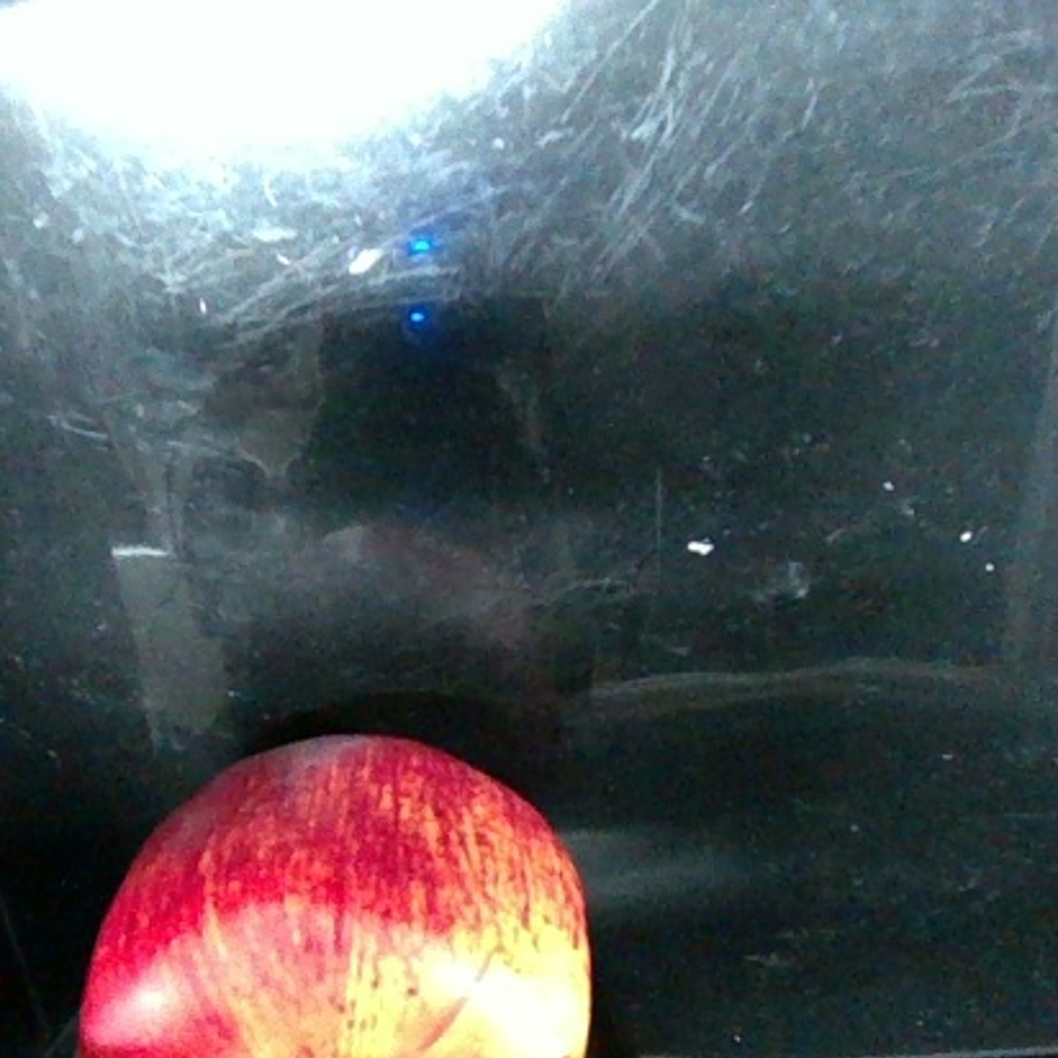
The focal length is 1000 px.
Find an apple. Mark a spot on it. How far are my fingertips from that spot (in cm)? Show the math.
Where the fingertips would meet: at (354, 1003), depth ≈ 16.4 cm
Apple: at (335, 987), depth ≈ 10.7 cm
Ahead = object depth - fingertip depth = 10.7 - 16.4 = -5.7 cm
Right of the fingertips ≈ 0.2 cm
Down from the fingertips ≈ -2.4 cm
Distance = sqrt(ahead^2 + right^2 + down^2) = sqrt((-5.7)^2 + 0.2^2 + (-2.4)^2) = 6.2 cm
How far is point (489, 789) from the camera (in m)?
0.14
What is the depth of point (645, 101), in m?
0.14
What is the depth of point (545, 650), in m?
0.17
